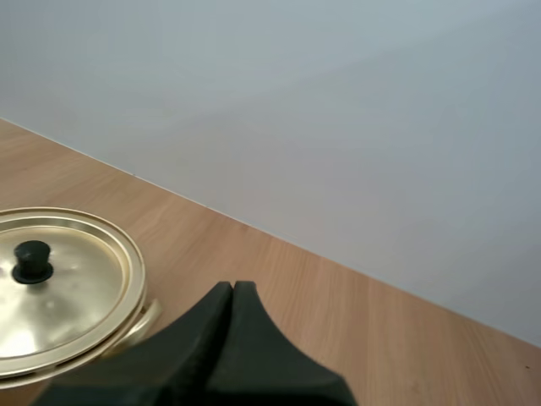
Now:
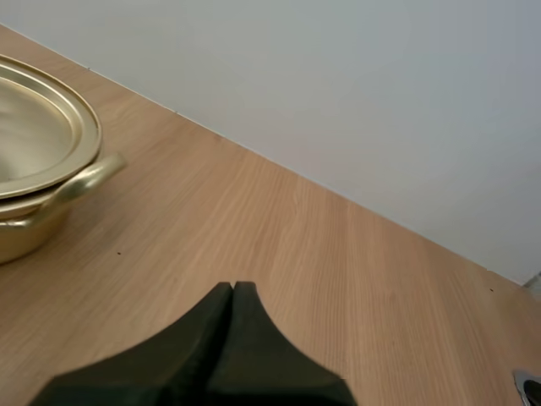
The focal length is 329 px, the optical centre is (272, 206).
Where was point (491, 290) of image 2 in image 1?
[528, 367]
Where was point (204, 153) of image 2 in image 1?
[233, 247]
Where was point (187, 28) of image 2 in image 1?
[212, 142]
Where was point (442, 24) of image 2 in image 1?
[437, 127]
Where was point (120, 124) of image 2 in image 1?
[160, 230]
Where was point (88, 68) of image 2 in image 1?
[133, 175]
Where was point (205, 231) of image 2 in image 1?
hidden
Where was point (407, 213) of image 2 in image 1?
[430, 288]
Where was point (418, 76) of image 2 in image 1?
[421, 170]
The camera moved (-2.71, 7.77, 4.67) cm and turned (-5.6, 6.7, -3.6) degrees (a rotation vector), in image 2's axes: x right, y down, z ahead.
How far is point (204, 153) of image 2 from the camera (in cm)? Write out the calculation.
In image 1: (233, 247)
Lens distortion: small
With the camera's turn undone = (233, 247) rotated by (5.6, -6.7, 3.6) degrees = (192, 211)
Shift in y = 211 - 153 = 58 px
Pixels from centre = 211 - 206 = 5 px
Depth = (focal length × move down - pixels from centre × move ahead) / shift = (329 × 7.77 - 5 × 4.67) / 58 = (2556.33 - 23.35) / 58 = 2532.98 / 58 = 43.7 cm
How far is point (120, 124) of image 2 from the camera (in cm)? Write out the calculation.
In image 1: (160, 230)
Lens distortion: small
With the camera's turn undone = (160, 230) rotated by (5.6, -6.7, 3.6) degrees = (115, 190)
Shift in y = 190 - 124 = 66 px
Pixels from centre = 190 - 206 = -16 px
Depth = (focal length × move down - pixels from centre × move ahead) / shift = (329 × 7.77 - (-16) × 4.67) / 66 = (2556.33 - (-74.72)) / 66 = 2631.05 / 66 = 39.9 cm
